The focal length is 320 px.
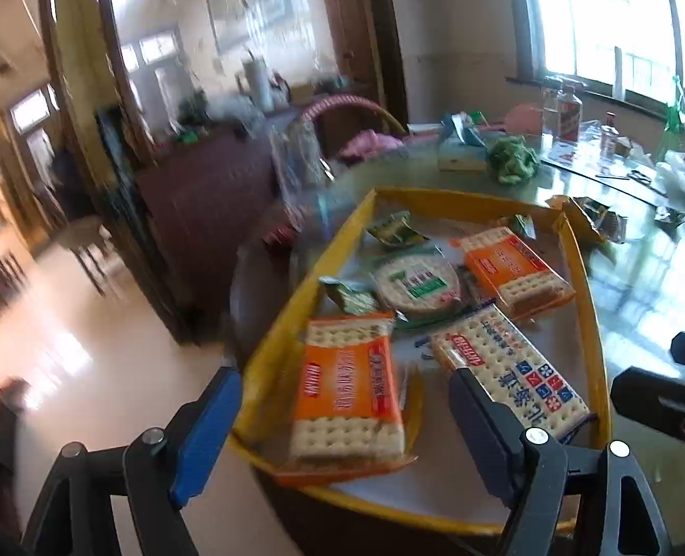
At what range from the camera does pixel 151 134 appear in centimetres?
102.9

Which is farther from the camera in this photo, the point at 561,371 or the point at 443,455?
the point at 561,371

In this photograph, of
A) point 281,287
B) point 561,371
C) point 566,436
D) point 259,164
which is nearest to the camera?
point 566,436

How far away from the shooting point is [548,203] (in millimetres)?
321

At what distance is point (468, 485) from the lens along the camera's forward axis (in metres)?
0.141

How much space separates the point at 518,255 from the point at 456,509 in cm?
20.4

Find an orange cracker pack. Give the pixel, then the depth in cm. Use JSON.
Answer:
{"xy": [349, 391], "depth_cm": 16.9}

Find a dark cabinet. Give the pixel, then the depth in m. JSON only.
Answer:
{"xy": [204, 195], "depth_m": 1.152}

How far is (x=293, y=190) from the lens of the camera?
0.526 metres

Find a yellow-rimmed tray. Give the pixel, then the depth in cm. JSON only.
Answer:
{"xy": [587, 309], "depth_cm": 19.1}

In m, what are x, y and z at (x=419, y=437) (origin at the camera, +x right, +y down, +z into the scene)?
(0.047, 0.097, 0.173)

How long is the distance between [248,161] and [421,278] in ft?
3.844

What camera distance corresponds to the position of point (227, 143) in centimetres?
114.9

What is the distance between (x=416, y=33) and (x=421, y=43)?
0.075 m

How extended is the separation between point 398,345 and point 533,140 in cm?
72.3

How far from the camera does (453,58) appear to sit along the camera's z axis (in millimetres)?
1483

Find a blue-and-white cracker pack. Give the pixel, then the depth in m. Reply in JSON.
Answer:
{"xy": [509, 371], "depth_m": 0.165}

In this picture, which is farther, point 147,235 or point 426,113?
point 426,113

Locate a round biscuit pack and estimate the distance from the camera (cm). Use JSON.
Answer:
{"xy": [418, 283], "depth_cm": 26.5}

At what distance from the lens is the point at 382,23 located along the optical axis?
140.7 centimetres

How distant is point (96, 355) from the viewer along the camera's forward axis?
1.435 m

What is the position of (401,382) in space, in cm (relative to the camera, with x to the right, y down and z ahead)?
(3.8, 6.8, 19.6)
